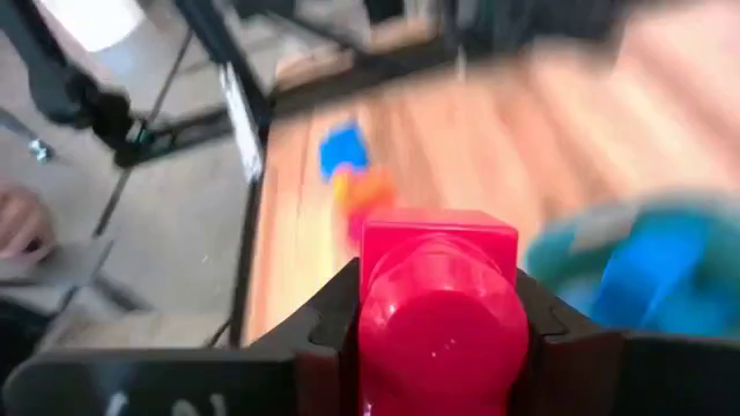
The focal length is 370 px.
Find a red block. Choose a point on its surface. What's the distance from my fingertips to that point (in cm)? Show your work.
Where the fingertips would meet: at (411, 273), depth ≈ 10.9 cm
Red block: at (439, 303), depth ≈ 5.8 cm
Forward = object depth − fingertip depth = 5.8 − 10.9 = -5.1 cm
Right of the fingertips ≈ 0.0 cm
Down from the fingertips ≈ -0.4 cm
Total distance = √(forward² + right² + down²) = √((-5.1)² + 0.0² + (-0.4)²) = 5.1 cm
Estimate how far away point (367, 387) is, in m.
0.066
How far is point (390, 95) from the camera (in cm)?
55.1
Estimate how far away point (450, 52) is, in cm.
54.2
